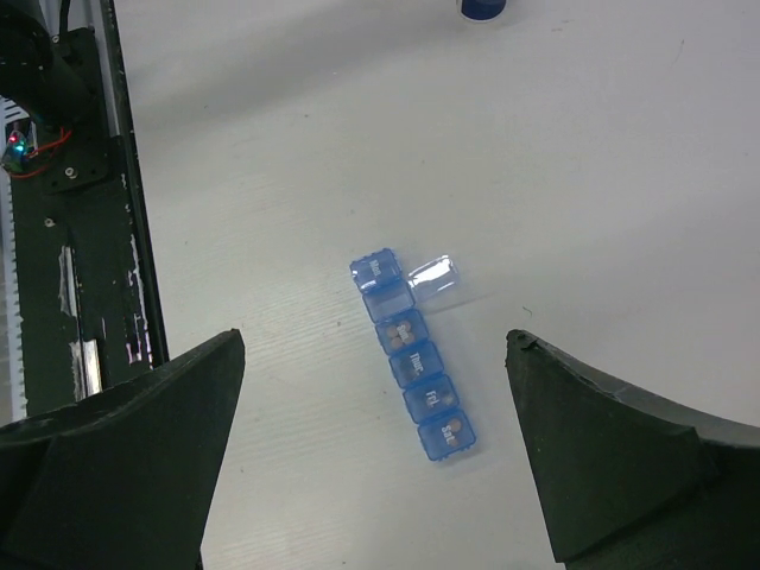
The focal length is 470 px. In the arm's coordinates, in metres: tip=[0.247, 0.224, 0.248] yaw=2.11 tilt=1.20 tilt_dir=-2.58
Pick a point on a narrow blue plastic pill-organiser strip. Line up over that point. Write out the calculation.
Narrow blue plastic pill-organiser strip: pixel (431, 398)
Where the gripper would land: (394, 396)
Offset right in the image: about 0.029 m
Offset up in the image: about -0.004 m
Image right, in the arm's axes = (cos(yaw), sin(yaw)) = (cos(2.11), sin(2.11)) = (-0.513, 0.858)
Image up, in the arm's axes = (-sin(yaw), cos(yaw)) = (-0.858, -0.513)
Move = offset right * image right + offset up * image up = 0.029 * (-0.513, 0.858) + (-0.004) * (-0.858, -0.513) = (-0.011, 0.027) m
Target = tip + move = (0.247, 0.224) + (-0.011, 0.027) = (0.236, 0.251) m
Distance to move = sqrt((-0.011)^2 + 0.027^2) = 0.029 m
Lined up before moving (within 0.02 m)? 0.029 >= 0.02, so no
